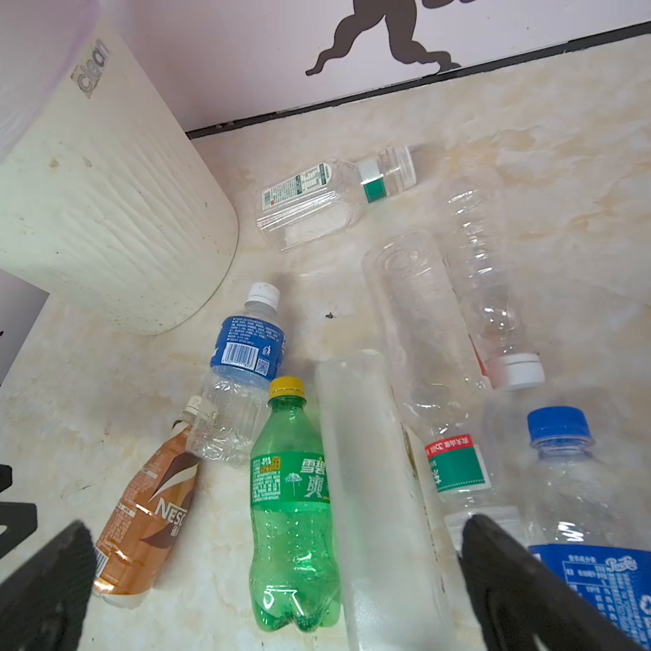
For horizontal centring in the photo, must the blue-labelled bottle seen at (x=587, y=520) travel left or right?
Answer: left
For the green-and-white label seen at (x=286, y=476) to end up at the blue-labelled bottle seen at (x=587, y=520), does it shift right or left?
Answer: right
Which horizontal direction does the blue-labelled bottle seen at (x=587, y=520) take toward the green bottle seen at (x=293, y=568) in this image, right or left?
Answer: left
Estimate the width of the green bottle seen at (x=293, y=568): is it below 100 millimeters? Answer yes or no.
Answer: yes
